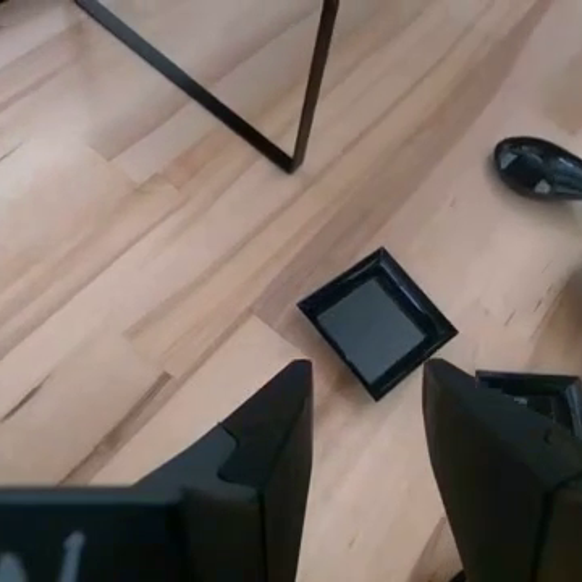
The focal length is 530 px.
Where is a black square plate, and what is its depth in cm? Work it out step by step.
Location: (372, 312)
Edges: (340, 274), (417, 366)
Size in pixels = √((417 - 340)² + (366 - 274)²) = 120 px
Physical size ≈ 6.2 cm
Distance = focal length × physical size / size in pixels = 530 × 6.2 / 120 = 27.4 cm
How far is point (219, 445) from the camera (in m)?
0.069
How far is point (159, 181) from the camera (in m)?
0.293
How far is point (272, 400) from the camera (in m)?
0.085
